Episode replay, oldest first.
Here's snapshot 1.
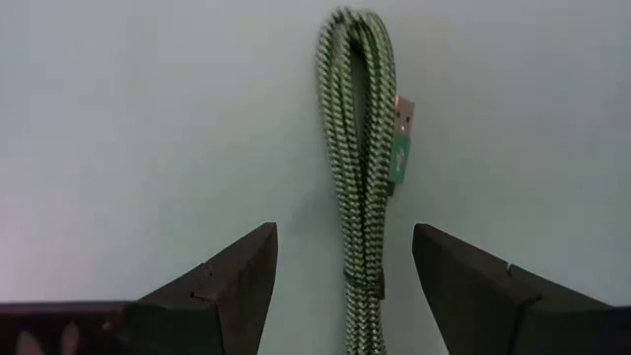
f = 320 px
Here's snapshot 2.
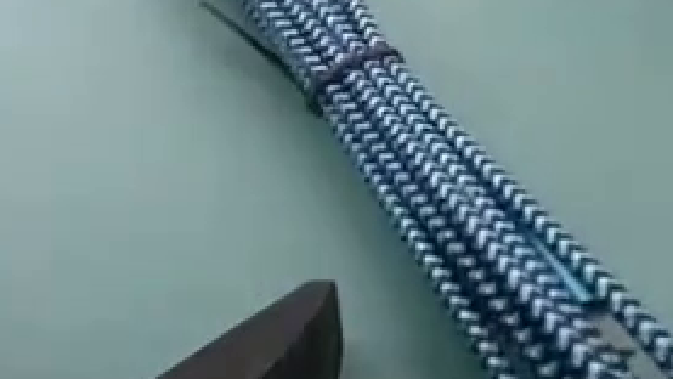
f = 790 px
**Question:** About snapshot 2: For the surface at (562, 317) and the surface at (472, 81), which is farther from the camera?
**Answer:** surface at (472, 81)

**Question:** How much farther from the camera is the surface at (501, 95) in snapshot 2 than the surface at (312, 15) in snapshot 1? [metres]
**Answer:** 0.036

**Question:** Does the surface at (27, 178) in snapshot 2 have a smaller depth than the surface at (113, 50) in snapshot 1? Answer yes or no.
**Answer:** No

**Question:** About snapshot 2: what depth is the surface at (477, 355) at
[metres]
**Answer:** 0.113

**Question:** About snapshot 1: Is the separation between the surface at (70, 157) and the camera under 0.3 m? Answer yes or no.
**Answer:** Yes

